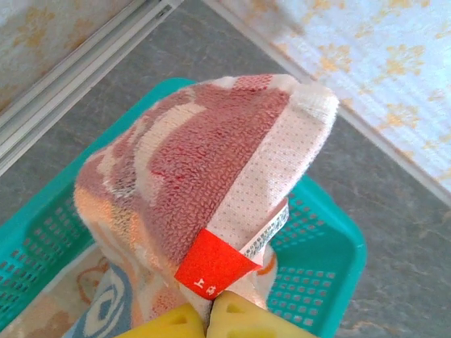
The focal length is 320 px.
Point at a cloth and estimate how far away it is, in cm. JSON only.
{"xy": [210, 160], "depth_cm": 8.6}
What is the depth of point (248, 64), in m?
0.471
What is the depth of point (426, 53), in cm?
41.4
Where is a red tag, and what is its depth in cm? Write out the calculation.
Pixel: (212, 265)
Endpoints: (198, 295), (231, 247)
Size in the image = √((231 − 198)² + (295 − 247)²) = 58 px
Physical size ≈ 1.5 cm
Distance from the camera = focal length × physical size / size in the image = 320 × 1.5 / 58 = 8.3 cm
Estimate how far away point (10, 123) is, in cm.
36.0
